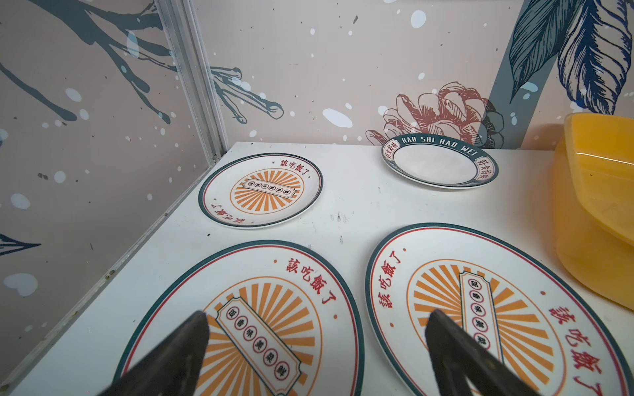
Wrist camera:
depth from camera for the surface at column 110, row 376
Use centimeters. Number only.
17.0
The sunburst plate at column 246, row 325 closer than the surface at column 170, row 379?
No.
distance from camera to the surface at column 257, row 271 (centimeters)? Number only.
22.9
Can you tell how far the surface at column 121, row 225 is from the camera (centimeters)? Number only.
31.5
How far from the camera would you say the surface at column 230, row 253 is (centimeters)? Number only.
24.0
